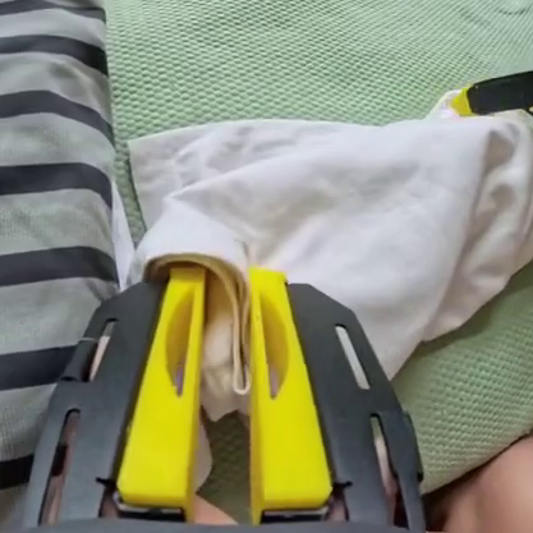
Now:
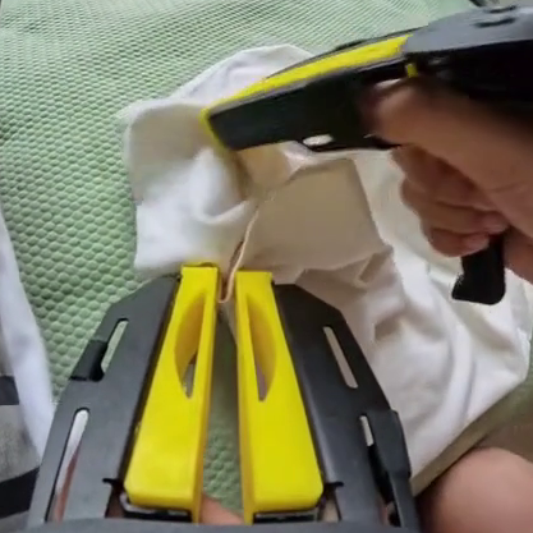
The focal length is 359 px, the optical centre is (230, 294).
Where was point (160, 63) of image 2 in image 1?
[260, 32]
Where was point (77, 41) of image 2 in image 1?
[176, 4]
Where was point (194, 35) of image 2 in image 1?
[294, 4]
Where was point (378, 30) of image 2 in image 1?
[477, 9]
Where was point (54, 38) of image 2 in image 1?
[152, 0]
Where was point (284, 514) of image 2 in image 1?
on the gripper
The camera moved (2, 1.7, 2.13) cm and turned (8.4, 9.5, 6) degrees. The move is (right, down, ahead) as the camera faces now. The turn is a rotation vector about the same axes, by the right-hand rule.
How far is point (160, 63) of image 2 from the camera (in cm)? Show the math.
In image 1: (260, 32)
Lens distortion: too large to triangulate
Depth ≈ 28.8 cm
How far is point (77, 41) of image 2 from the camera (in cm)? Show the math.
In image 1: (176, 4)
Lens distortion: too large to triangulate
Depth ≈ 27.0 cm
